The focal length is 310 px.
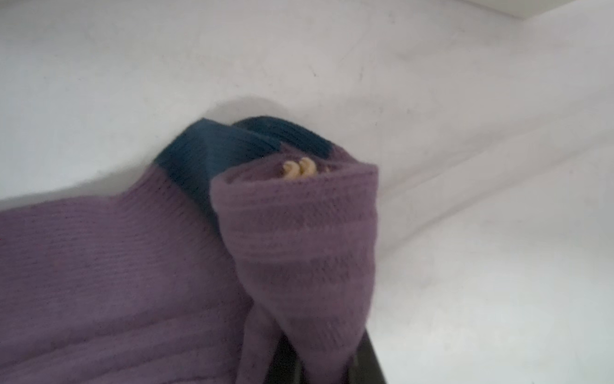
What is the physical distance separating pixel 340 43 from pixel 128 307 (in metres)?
0.11

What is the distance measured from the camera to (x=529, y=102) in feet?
0.43

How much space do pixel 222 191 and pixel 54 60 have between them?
0.07m

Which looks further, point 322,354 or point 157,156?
point 157,156

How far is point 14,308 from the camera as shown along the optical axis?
4.10 inches

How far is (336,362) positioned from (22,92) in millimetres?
120

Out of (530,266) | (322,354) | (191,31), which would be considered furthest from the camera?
(530,266)

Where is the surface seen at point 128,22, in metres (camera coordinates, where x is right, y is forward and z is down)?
(-0.059, 0.102, -0.054)

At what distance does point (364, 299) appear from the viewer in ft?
0.26

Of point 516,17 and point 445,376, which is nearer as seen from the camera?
point 516,17

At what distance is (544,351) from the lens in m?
0.15

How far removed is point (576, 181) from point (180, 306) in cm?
17.8

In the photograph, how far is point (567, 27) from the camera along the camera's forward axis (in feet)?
0.42

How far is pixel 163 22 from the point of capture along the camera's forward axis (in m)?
0.10

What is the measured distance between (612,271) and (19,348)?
247mm

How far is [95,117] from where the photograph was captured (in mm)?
105

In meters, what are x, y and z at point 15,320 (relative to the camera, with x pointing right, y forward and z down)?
(-0.089, 0.105, 0.036)

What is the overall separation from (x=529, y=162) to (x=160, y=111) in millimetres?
154

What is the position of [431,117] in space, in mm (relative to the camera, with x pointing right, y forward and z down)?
(52, 124, -29)

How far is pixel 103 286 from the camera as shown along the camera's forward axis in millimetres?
108

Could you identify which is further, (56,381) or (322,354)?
(56,381)

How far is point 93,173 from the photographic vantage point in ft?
0.35

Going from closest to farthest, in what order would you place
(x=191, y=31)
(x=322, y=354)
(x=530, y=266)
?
(x=322, y=354) → (x=191, y=31) → (x=530, y=266)
